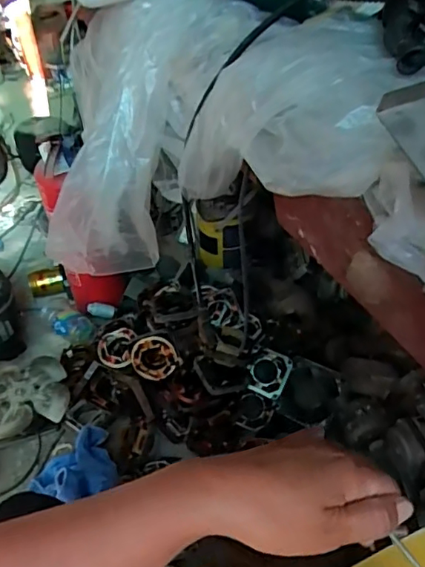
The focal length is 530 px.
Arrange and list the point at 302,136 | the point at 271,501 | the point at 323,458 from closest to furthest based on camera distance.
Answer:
the point at 271,501, the point at 323,458, the point at 302,136

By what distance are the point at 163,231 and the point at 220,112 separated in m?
0.98

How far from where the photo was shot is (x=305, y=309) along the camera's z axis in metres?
1.11

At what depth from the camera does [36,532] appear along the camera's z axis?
31.9 centimetres

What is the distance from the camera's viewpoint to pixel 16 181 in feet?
5.45

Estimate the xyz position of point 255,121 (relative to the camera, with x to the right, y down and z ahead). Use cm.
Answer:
(3.5, -13.3, 43.9)

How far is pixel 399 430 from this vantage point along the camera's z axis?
2.954 ft

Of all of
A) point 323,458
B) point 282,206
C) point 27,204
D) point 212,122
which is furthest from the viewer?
point 27,204

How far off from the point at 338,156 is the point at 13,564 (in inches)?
12.79

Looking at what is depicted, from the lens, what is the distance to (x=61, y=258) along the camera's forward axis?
2.205 feet

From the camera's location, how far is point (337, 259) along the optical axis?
46.8cm

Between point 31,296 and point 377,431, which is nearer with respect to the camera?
point 377,431

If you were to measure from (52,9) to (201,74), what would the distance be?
1957 millimetres

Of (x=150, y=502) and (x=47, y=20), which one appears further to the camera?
(x=47, y=20)

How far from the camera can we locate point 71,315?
1.14 meters

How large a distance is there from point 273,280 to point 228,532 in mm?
929

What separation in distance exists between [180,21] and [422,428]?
716mm

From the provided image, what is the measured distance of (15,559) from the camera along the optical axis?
0.31m

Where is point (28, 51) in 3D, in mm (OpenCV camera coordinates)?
(-739, -930, 2134)

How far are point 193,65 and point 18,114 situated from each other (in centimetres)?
190.7

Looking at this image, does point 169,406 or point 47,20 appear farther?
point 47,20

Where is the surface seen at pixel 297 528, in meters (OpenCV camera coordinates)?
(0.048, 0.138, 0.298)

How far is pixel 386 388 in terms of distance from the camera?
0.96m
